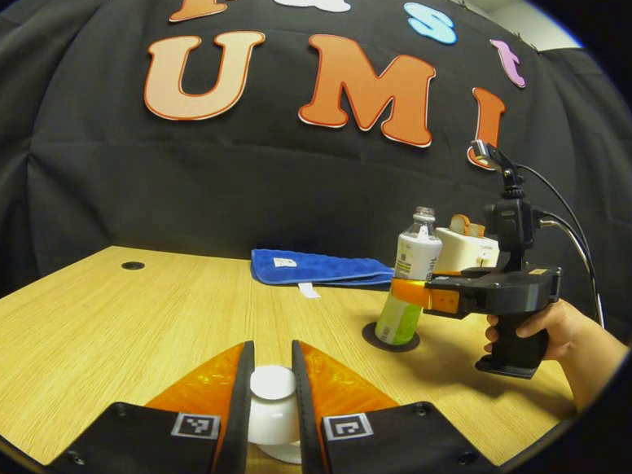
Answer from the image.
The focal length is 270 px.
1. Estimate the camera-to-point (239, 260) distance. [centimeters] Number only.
67.8
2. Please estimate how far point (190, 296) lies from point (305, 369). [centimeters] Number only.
38.5
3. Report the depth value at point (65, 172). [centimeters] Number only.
43.3
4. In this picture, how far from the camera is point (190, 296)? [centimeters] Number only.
42.2
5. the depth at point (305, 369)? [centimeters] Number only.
11.2
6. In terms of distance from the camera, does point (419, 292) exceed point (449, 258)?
no
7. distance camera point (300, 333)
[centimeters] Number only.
37.1
